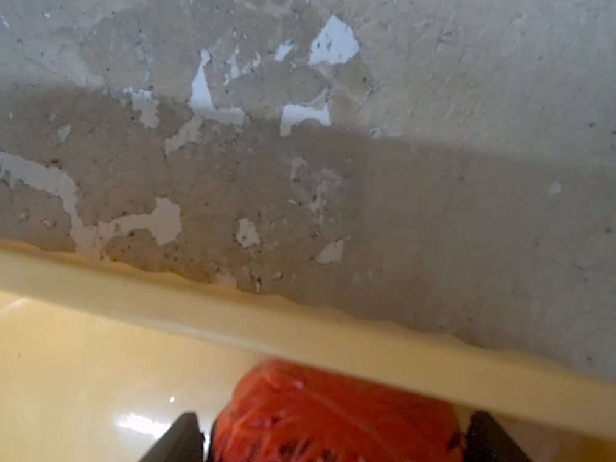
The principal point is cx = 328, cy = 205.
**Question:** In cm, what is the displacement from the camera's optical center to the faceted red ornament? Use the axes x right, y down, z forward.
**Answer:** 0.1, 4.0, 6.9

